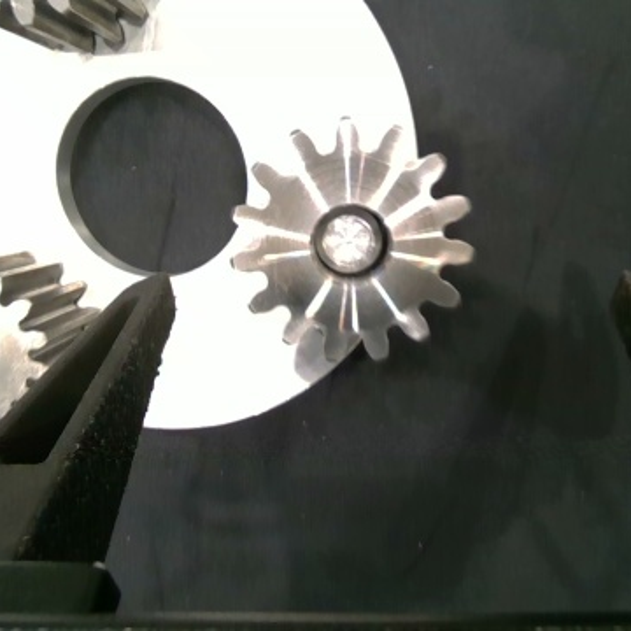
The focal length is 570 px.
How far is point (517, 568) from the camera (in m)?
0.174
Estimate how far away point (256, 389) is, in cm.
15.9
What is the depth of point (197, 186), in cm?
15.1
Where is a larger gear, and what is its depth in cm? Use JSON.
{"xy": [351, 248], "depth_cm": 11.1}
